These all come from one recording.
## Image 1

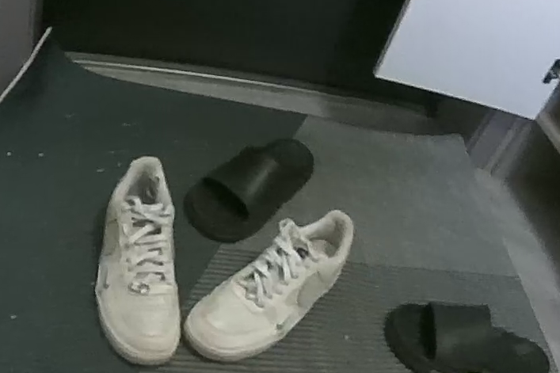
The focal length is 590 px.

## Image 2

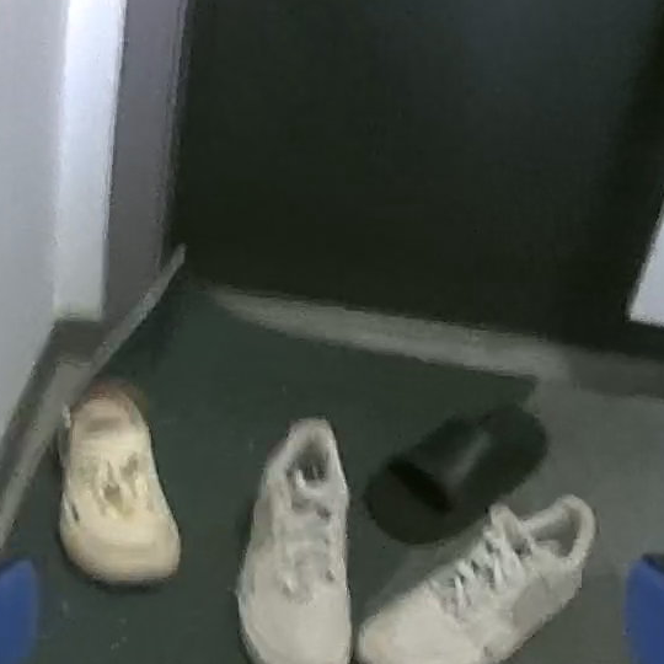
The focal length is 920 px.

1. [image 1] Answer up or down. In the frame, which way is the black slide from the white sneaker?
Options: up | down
up
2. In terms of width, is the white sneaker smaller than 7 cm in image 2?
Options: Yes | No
No
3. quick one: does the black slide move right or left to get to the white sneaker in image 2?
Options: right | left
left
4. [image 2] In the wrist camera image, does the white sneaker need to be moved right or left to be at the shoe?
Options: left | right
right
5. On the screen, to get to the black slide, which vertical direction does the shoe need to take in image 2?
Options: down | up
up
